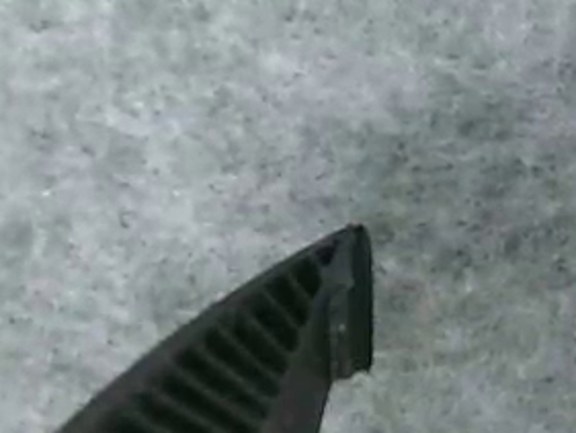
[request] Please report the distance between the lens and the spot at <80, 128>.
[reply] approx. 5.6 inches
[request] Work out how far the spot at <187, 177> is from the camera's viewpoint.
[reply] approx. 5.6 inches
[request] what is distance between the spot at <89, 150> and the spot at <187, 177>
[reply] approx. 0.6 inches
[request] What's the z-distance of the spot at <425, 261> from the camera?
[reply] approx. 5.7 inches
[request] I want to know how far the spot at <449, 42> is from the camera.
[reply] approx. 5.4 inches
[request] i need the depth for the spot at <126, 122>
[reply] approx. 5.6 inches
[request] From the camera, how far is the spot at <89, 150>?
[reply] approx. 5.6 inches
